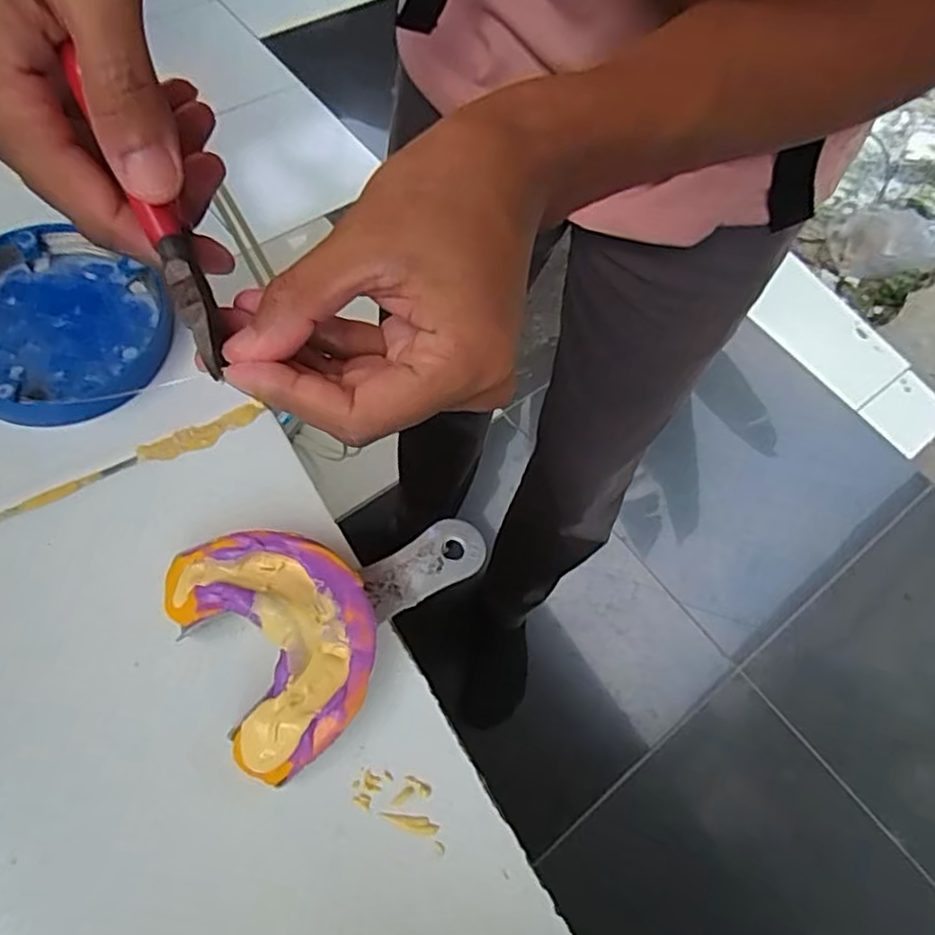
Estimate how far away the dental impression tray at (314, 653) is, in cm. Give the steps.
Opposite edges: (167, 569), (480, 569)
Real size ≈ 9.5 cm
Size in pixels = 480 − 167 = 313 px
Focal length ≈ 650 px
Depth = focal length × real size / size in pixels = 650 × 9.5 / 313 = 19.7 cm
